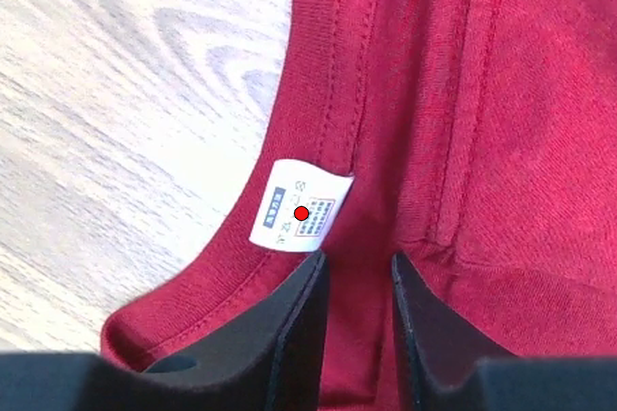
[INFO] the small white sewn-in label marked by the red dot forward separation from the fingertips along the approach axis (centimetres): 0.9
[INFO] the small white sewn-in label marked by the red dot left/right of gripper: left
